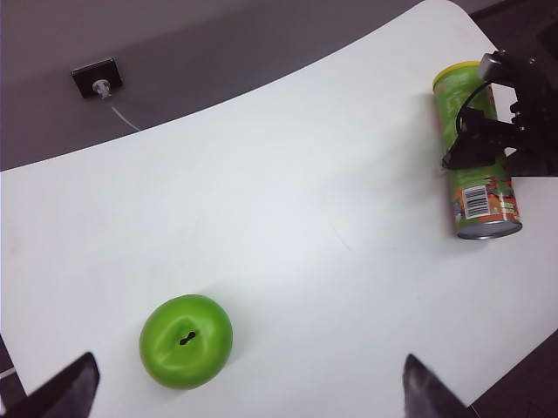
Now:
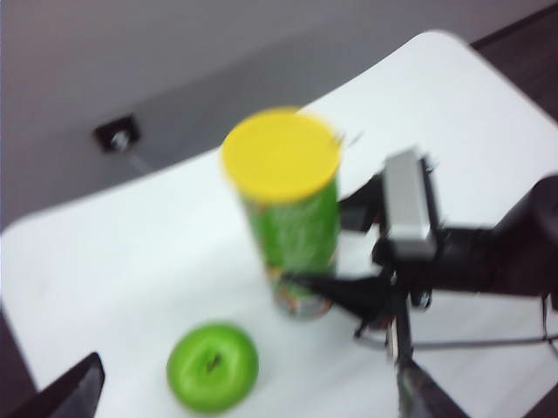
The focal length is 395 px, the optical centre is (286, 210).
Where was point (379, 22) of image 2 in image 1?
out of view
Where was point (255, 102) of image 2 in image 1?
[246, 55]
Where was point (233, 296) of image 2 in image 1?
[211, 268]
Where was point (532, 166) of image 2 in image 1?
hidden
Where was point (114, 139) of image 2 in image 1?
[96, 84]
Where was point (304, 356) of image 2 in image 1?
[280, 331]
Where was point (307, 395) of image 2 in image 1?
[280, 369]
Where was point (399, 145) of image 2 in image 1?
[393, 120]
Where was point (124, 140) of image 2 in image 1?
[105, 87]
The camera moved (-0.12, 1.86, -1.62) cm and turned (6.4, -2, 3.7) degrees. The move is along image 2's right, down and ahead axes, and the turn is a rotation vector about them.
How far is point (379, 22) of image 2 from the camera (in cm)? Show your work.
In image 1: out of view, so can't triangulate
Depth by eye ≈ 113.8 cm
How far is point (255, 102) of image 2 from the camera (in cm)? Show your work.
In image 1: (246, 55)
Lens distortion: small
Corrected for the turn = (246, 55) rotated by (-6.4, 2, -3.7) degrees = (253, 107)
Parallax in y = 107 - 102 = 5 px, too small to triangulate
Depth by eye ≈ 110.2 cm
